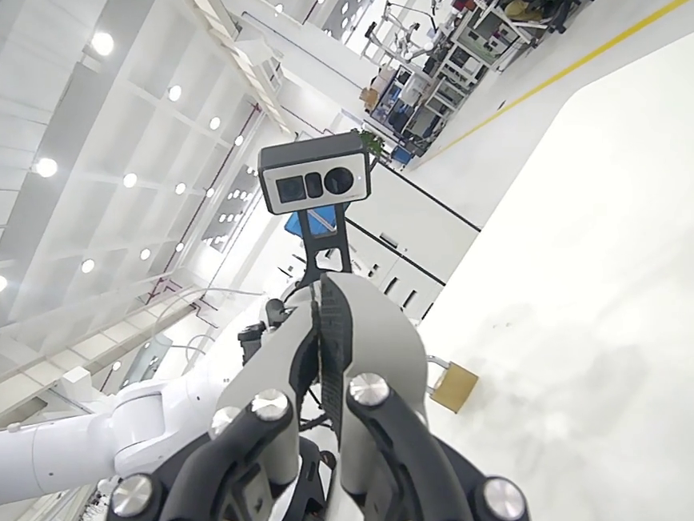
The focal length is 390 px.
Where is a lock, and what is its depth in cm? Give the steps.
Position in the image: (454, 382)
Endpoints: (435, 401), (454, 365)
Size in the image = √((454 − 435)² + (401 − 365)²) = 41 px
Actual size ≈ 4.2 cm
Distance from the camera = focal length × actual size ÷ size in the image = 390 × 4.2 ÷ 41 = 40.0 cm
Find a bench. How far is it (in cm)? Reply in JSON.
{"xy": [629, 295], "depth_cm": 26.0}
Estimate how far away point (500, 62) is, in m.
5.002
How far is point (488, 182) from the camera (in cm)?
317.5
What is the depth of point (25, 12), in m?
2.708
